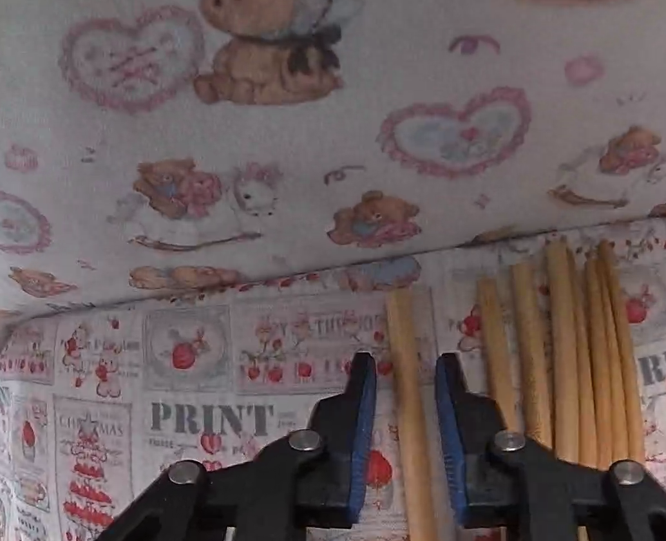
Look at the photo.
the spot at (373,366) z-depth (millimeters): 113
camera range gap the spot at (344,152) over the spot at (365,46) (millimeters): 25
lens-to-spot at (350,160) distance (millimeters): 88
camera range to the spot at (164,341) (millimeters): 141
